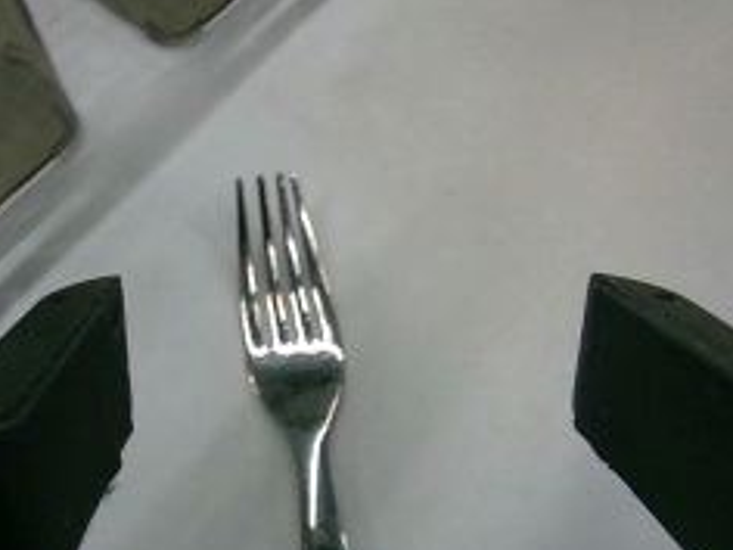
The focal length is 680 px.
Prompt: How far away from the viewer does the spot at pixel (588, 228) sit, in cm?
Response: I'd estimate 19cm.

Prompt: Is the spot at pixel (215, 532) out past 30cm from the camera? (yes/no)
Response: no

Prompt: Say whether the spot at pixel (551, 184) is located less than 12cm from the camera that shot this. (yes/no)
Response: no

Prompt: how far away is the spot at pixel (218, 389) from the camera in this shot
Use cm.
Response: Looks like 17cm.

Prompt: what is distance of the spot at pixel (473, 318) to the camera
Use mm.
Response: I'd estimate 180mm.

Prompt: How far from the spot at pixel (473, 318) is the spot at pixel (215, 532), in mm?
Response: It comes to 83mm.

